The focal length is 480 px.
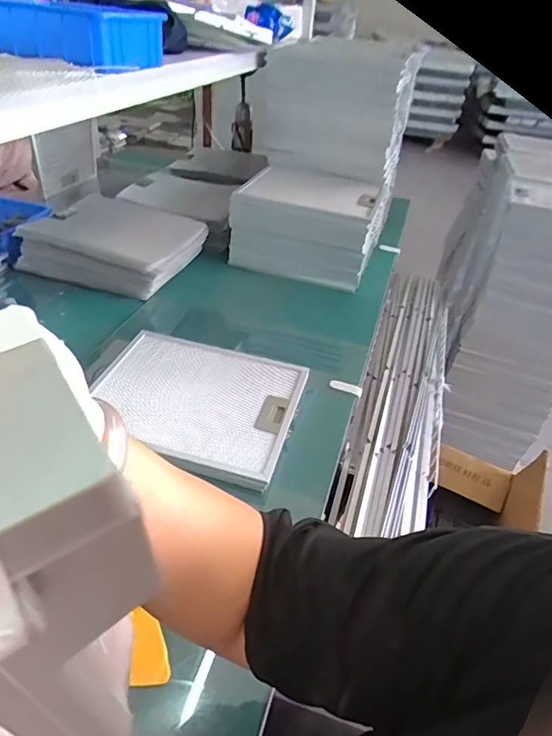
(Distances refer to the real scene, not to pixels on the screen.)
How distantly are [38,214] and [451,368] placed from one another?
49.99 inches

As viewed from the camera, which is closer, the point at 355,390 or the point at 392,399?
the point at 355,390

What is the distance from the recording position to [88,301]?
1127 mm

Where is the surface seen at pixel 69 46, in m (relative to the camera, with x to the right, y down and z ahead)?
(-0.297, -0.461, 0.698)

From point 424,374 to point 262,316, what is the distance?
43.1cm

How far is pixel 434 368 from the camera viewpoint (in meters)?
1.193

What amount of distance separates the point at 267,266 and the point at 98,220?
0.442 metres

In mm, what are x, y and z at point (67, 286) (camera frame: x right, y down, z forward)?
(-477, -186, 1099)

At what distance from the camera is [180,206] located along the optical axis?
4.441 feet

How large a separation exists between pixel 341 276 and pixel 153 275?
1.459ft

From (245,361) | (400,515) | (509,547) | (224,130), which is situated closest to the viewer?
(509,547)

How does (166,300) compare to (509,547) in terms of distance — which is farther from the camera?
(166,300)

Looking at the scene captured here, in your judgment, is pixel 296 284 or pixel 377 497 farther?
pixel 296 284

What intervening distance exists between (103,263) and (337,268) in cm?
53.2

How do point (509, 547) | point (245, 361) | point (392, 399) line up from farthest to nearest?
point (392, 399)
point (245, 361)
point (509, 547)

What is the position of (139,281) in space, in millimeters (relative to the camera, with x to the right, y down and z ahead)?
(-296, -188, 1045)

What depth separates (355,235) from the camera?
108.9 centimetres

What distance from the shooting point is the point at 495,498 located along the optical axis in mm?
1210

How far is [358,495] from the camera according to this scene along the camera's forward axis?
986 millimetres

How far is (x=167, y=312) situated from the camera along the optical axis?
1252mm

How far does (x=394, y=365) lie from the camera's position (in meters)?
1.226

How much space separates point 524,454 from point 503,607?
1523 millimetres

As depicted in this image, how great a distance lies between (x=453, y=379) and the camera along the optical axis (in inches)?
61.50
